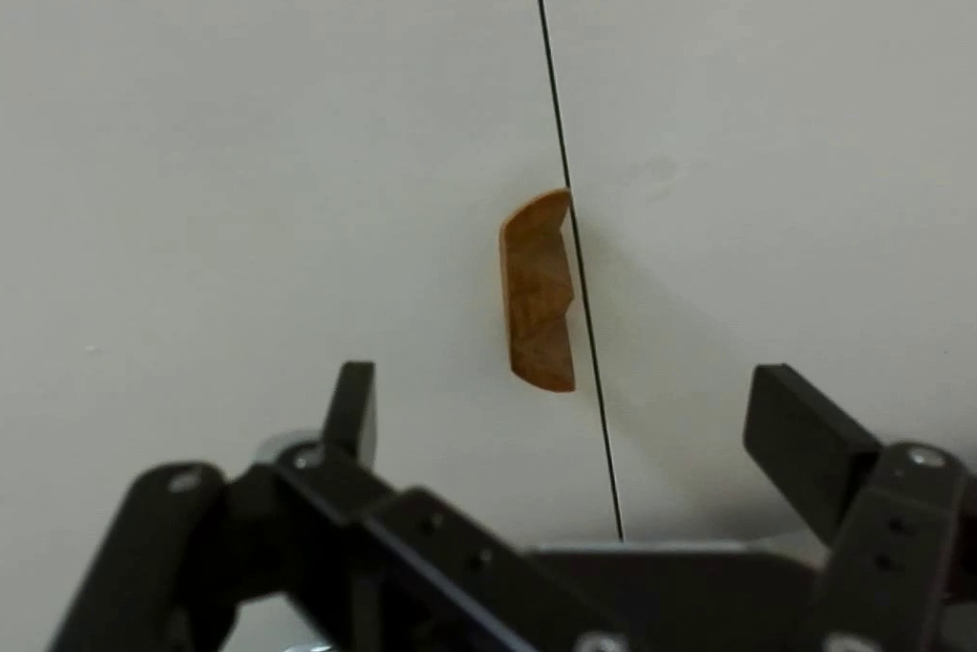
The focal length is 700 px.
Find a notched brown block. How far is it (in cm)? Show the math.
Position in the image: (535, 271)
Edges: (534, 199), (540, 387)
Size in pixels = sqrt((540 - 534)^2 + (387 - 199)^2) = 188 px
True size ≈ 6.6 cm
Distance = focal length * true size / size in pixels = 700 * 6.6 / 188 = 24.6 cm
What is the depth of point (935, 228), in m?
0.26
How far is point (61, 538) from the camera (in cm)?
30.9
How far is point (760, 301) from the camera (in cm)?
26.9
